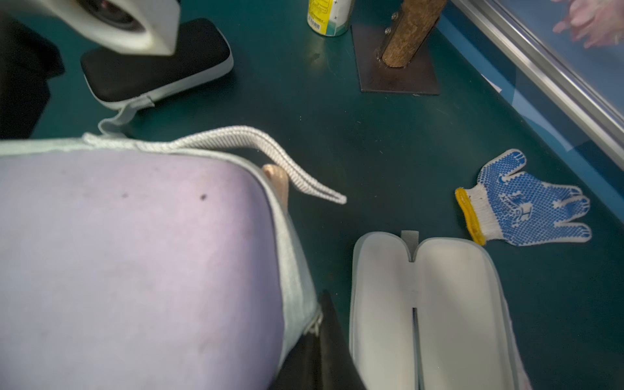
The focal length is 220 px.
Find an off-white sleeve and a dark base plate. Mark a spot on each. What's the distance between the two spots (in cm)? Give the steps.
Off-white sleeve: at (455, 304), depth ≈ 23.9 cm
Dark base plate: at (399, 77), depth ≈ 38.7 cm
Offset across the image ≈ 29.8 cm
Depth offset = 38.7 - 23.9 = 14.8 cm
Straight-line distance = sqrt(offset across the image^2 + depth offset^2) = sqrt(29.8^2 + 14.8^2) = 33.3 cm
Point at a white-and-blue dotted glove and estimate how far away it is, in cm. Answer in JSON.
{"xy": [526, 209], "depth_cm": 31.6}
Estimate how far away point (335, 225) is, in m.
0.288
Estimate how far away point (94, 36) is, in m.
0.089
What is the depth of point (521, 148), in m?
0.370
